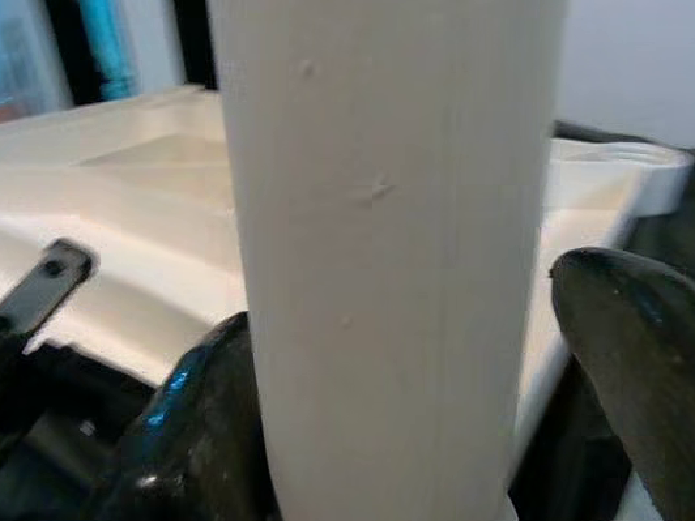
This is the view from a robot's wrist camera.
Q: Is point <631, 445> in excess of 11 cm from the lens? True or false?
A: False.
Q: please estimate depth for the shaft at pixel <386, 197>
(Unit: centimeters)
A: 5.6 cm.
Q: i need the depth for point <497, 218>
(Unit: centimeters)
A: 6.0 cm.
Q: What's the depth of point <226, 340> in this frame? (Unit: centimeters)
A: 7.4 cm.
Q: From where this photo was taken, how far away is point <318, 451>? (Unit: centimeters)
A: 6.8 cm.
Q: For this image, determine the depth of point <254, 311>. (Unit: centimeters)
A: 6.6 cm.
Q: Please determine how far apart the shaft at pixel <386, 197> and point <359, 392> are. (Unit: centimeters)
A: 2.4 cm.
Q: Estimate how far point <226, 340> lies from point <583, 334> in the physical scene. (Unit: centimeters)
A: 5.4 cm.
